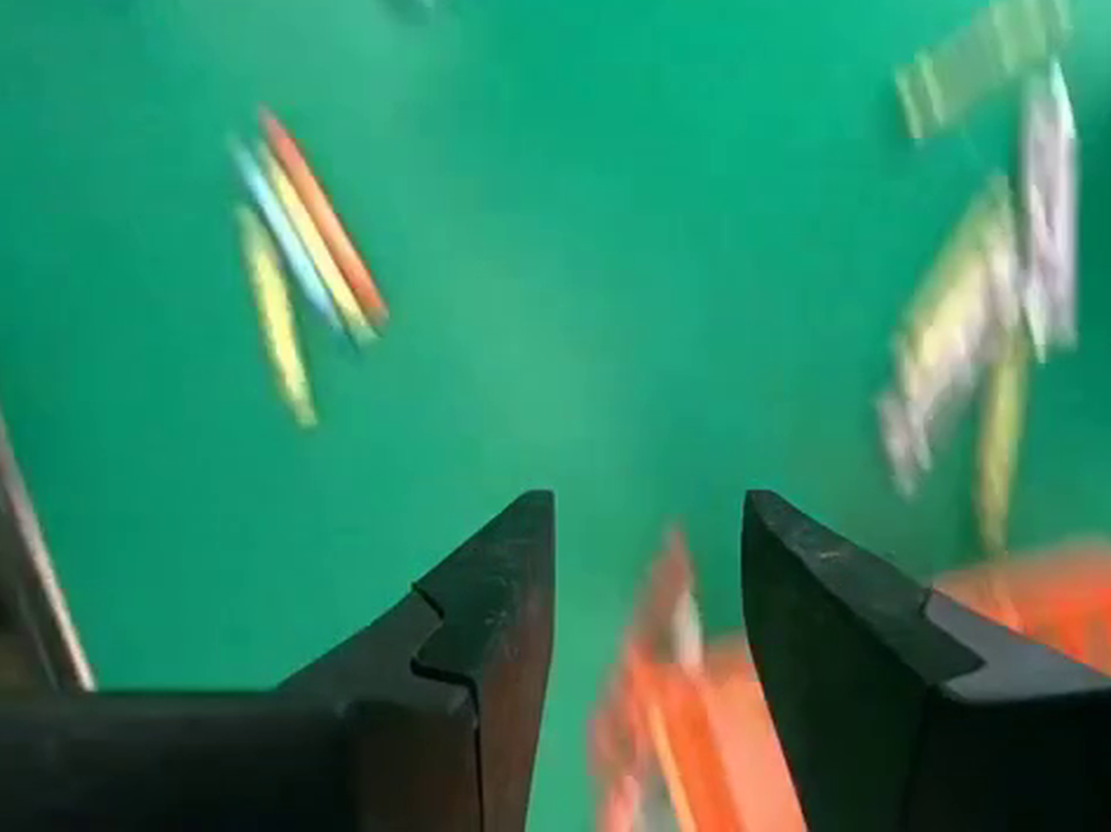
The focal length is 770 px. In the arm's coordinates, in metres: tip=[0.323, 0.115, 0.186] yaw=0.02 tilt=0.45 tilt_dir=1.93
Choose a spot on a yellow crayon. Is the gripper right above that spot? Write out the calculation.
Yellow crayon: pixel (275, 312)
Going straight down, the gripper lands at: (695, 484)
Error right in the picture ≈ -0.172 m
Error up in the picture ≈ 0.069 m
Picture right, in the arm's axes = (cos(yaw), sin(yaw)) = (cos(0.02), sin(0.02)) = (1.000, 0.020)
Picture up, in the arm's axes = (-sin(yaw), cos(yaw)) = (-0.020, 1.000)
Move = error right * picture right + error up * picture up = -0.172 * (1.000, 0.020) + 0.069 * (-0.020, 1.000) = (-0.173, 0.066) m
New position = tip + move = (0.323, 0.115) + (-0.173, 0.066) = (0.150, 0.181) m
Distance to move = sqrt((-0.173)^2 + 0.066^2) = 0.185 m
Lined up (within 0.02 m)? 0.185 >= 0.02, so no
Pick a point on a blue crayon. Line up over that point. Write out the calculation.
Blue crayon: pixel (296, 256)
Going straight down, the gripper lands at: (695, 484)
Error right in the picture ≈ -0.163 m
Error up in the picture ≈ 0.092 m
Picture right, in the arm's axes = (cos(yaw), sin(yaw)) = (cos(0.02), sin(0.02)) = (1.000, 0.020)
Picture up, in the arm's axes = (-sin(yaw), cos(yaw)) = (-0.020, 1.000)
Move = error right * picture right + error up * picture up = -0.163 * (1.000, 0.020) + 0.092 * (-0.020, 1.000) = (-0.165, 0.089) m
New position = tip + move = (0.323, 0.115) + (-0.165, 0.089) = (0.158, 0.204) m
Distance to move = sqrt((-0.165)^2 + 0.089^2) = 0.187 m
Already lined up (within 0.02 m)? 0.187 >= 0.02, so no
